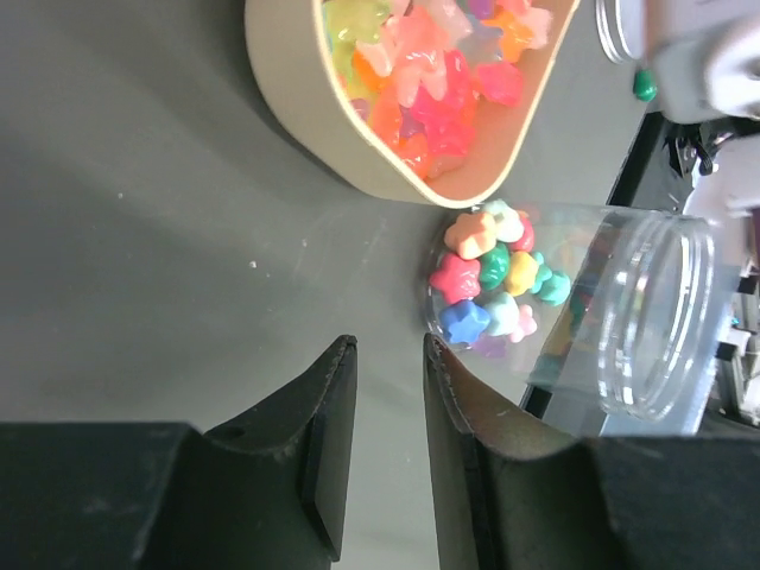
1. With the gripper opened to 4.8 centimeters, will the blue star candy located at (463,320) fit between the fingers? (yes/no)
yes
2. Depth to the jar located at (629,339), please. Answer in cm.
16.2 centimeters
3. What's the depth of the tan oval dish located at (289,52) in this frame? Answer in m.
0.120 meters
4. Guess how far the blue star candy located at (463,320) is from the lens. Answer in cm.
21.3 centimeters
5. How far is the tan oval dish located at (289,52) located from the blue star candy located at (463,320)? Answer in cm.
13.4 centimeters
